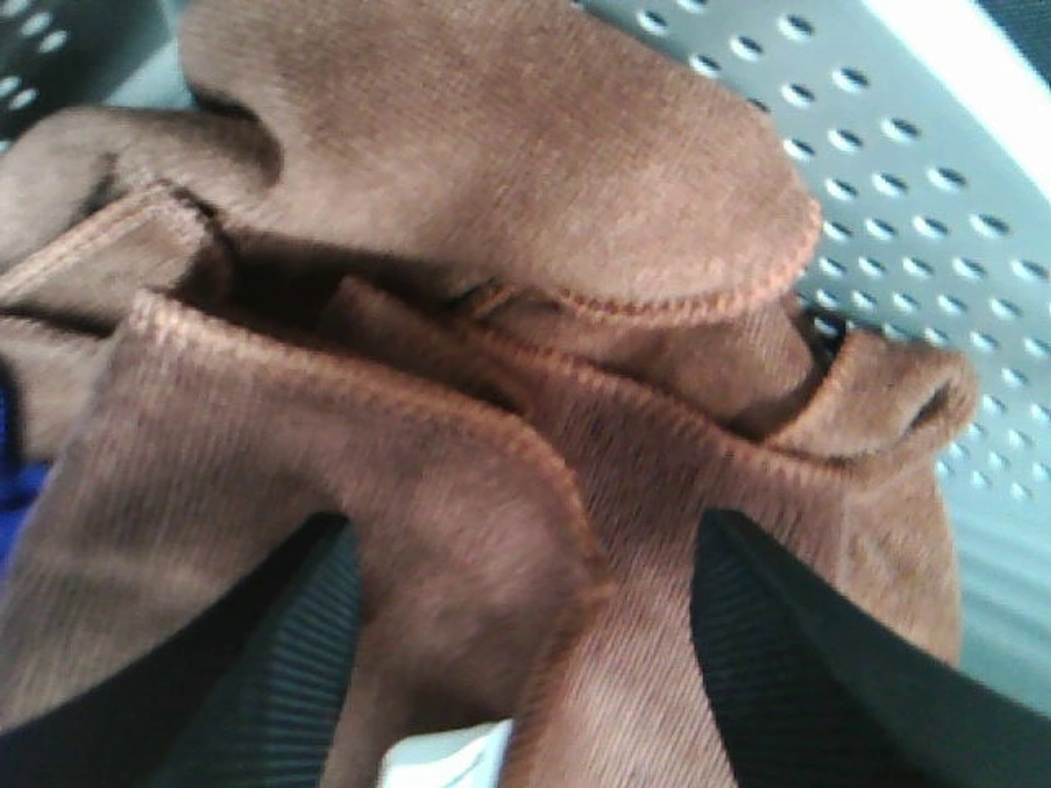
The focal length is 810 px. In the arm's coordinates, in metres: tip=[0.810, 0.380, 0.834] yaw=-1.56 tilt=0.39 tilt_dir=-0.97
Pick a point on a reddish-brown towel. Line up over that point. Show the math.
Reddish-brown towel: pixel (495, 329)
Where the gripper would land: (517, 565)
Offset right in the picture ≈ 0.005 m (measured in the arm's xy plane; from this camera angle, the point appears left of the landing spot)
Offset up in the picture ≈ 0.033 m
Picture right, in the arm's axes = (cos(yaw), sin(yaw)) = (cos(-1.56), sin(-1.56)) = (0.011, -1.000)
Picture up, in the arm's axes = (-sin(yaw), cos(yaw)) = (1.000, 0.011)
Move = offset right × picture right + offset up × picture up = 0.005 × (0.011, -1.000) + 0.033 × (1.000, 0.011) = (0.033, -0.005) m
Goal = tip + move = (0.810, 0.380) + (0.033, -0.005) = (0.843, 0.375) m
Distance to move = √(0.033² + (-0.005)²) = 0.033 m
Already lined up (within 0.02 m)? 0.033 ≥ 0.02, so no
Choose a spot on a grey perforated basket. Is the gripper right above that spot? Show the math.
Grey perforated basket: pixel (920, 247)
Where the gripper would land: (517, 565)
Offset right in the picture ≈ 0.064 m
Offset up in the picture ≈ 0.048 m
Picture right, in the arm's axes = (cos(yaw), sin(yaw)) = (cos(-1.56), sin(-1.56)) = (0.011, -1.000)
Picture up, in the arm's axes = (-sin(yaw), cos(yaw)) = (1.000, 0.011)
Move = offset right × picture right + offset up × picture up = 0.064 × (0.011, -1.000) + 0.048 × (1.000, 0.011) = (0.049, -0.063) m
Goal = tip + move = (0.810, 0.380) + (0.049, -0.063) = (0.859, 0.317) m
Distance to move = √(0.049² + (-0.063)²) = 0.080 m
Lined up (within 0.02 m)? 0.080 ≥ 0.02, so no
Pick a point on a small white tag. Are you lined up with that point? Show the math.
Small white tag: pixel (445, 760)
Where the gripper would land: (517, 565)
Offset right in the picture ≈ -0.013 m
Offset up in the picture ≈ -0.025 m
Picture right, in the arm's axes = (cos(yaw), sin(yaw)) = (cos(-1.56), sin(-1.56)) = (0.011, -1.000)
Picture up, in the arm's axes = (-sin(yaw), cos(yaw)) = (1.000, 0.011)
Move = offset right × picture right + offset up × picture up = -0.013 × (0.011, -1.000) + (-0.025) × (1.000, 0.011) = (-0.025, 0.013) m
Goal = tip + move = (0.810, 0.380) + (-0.025, 0.013) = (0.785, 0.393) m
Distance to move = √((-0.025)² + 0.013²) = 0.028 m
Lined up (within 0.02 m)? 0.028 ≥ 0.02, so no
